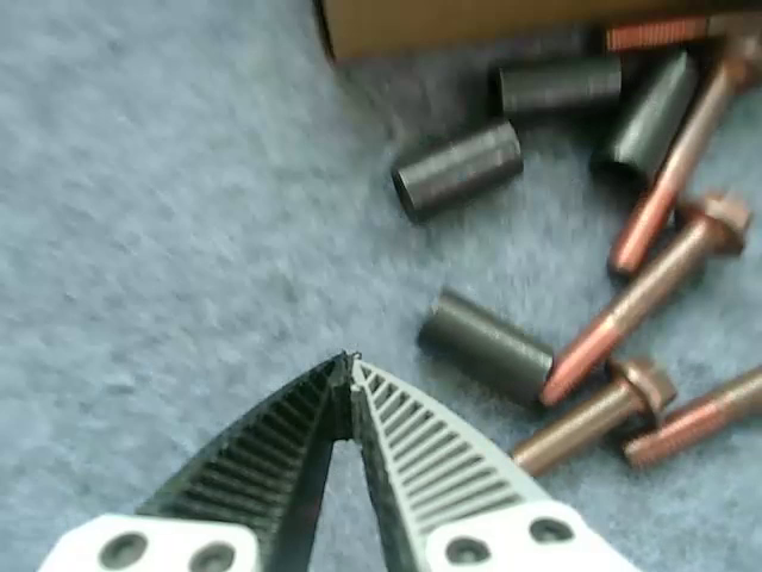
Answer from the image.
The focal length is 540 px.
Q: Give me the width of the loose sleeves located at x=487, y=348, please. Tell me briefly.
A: To fit around the loose sleeves located at x=487, y=348, the fingers should spread 0.7 inches.
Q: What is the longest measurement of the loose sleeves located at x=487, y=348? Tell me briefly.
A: The estimated length of the loose sleeves located at x=487, y=348 is 1.3 inches.
